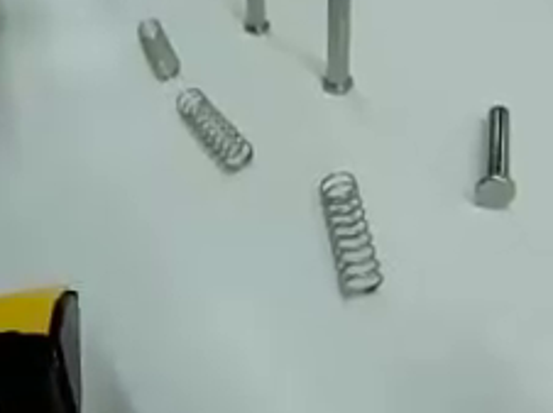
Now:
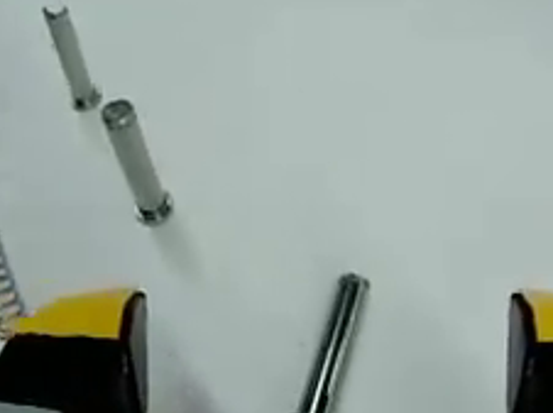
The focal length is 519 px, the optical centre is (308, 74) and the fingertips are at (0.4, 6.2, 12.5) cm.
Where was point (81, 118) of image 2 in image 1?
[255, 38]
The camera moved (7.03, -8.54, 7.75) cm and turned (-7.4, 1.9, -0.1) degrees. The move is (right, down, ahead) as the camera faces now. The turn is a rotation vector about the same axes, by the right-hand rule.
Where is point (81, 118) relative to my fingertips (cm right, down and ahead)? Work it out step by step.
In image 1: (255, 38)
Lens distortion: too large to triangulate
Depth by eye ≈ 24.0 cm
Right of the camera ≈ -11.3 cm
Down from the camera ≈ 2.2 cm
From the fingertips = (right, down, depth) - fingertips = (-11.3, 2.2, 24.0) - (0.4, 6.2, 12.5) = (-11.7, -4.0, 11.5) cm
Would closing now pinch that exact spot? no
